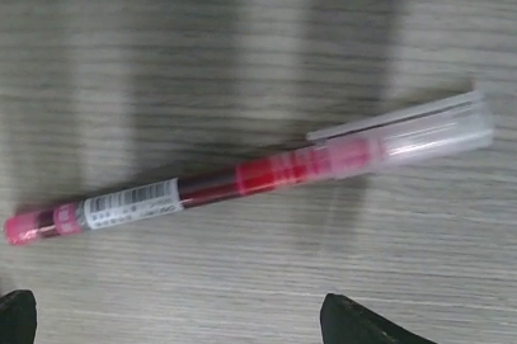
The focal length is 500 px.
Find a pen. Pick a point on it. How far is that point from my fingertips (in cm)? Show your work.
Where the fingertips would meet: at (175, 303), depth ≈ 14.9 cm
Pen: at (450, 126), depth ≈ 12.8 cm
Forward = object depth − fingertip depth = 12.8 − 14.9 = -2.1 cm
Right of the fingertips ≈ 7.2 cm
Down from the fingertips ≈ -4.8 cm
Total distance = √(forward² + right² + down²) = √((-2.1)² + 7.2² + (-4.8)²) = 8.9 cm
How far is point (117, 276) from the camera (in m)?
0.18
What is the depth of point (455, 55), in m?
0.12
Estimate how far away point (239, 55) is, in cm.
12.7
